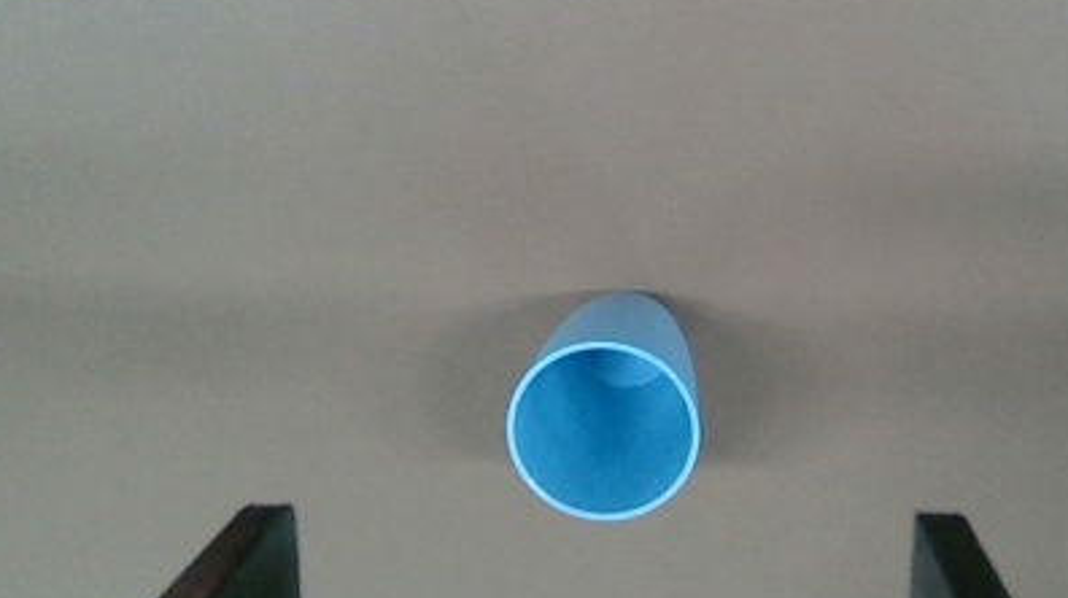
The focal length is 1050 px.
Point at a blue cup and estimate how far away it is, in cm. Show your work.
Location: (608, 402)
Edge pixels: (604, 297), (604, 518)
Span in the image = 518 − 297 = 221 px
True span ≈ 10.0 cm
Depth = focal length × true span / span in the image = 1050 × 10.0 / 221 = 47.5 cm
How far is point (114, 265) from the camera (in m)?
0.526
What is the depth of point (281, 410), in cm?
53.9
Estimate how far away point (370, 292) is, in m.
0.524
